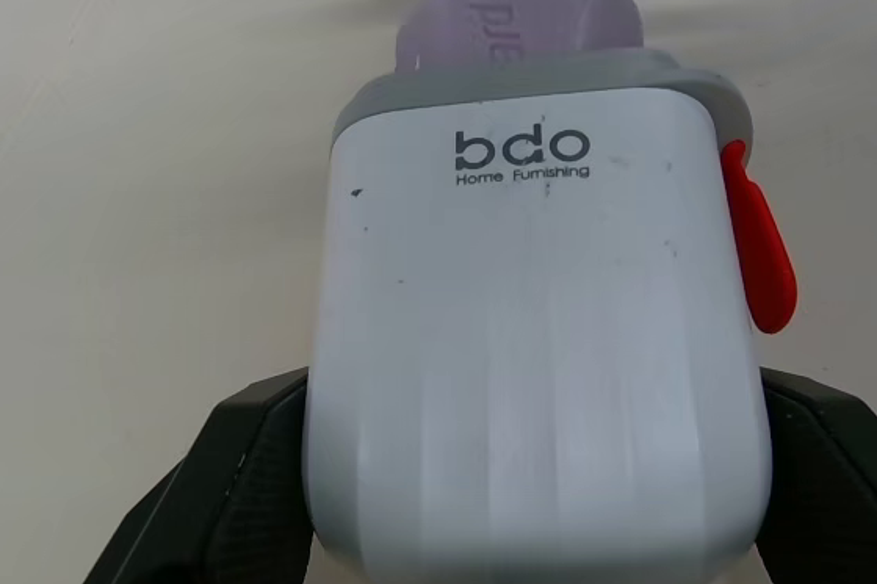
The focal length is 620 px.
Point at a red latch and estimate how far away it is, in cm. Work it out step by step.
Location: (750, 238)
Endpoints: (741, 140), (779, 331)
Size in pixels = √((779 - 741)² + (331 - 140)²) = 195 px
Physical size ≈ 3.3 cm
Distance = focal length · physical size / size in pixels = 620 · 3.3 / 195 = 10.5 cm
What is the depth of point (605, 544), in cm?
6.8
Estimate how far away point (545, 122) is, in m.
0.090
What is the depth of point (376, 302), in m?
0.082
